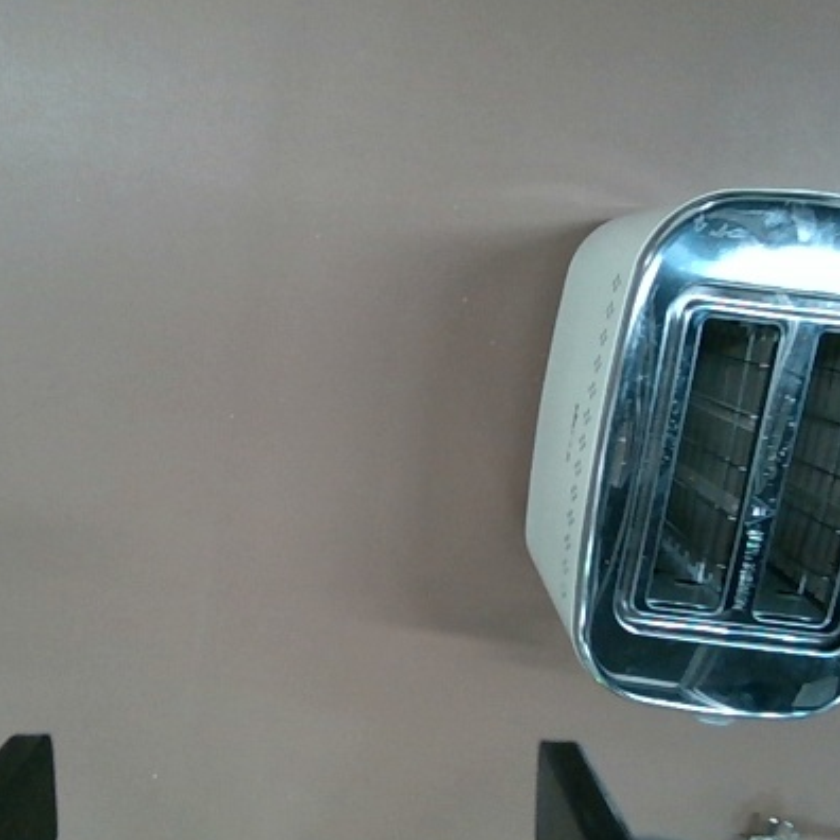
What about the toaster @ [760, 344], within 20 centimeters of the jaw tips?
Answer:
no
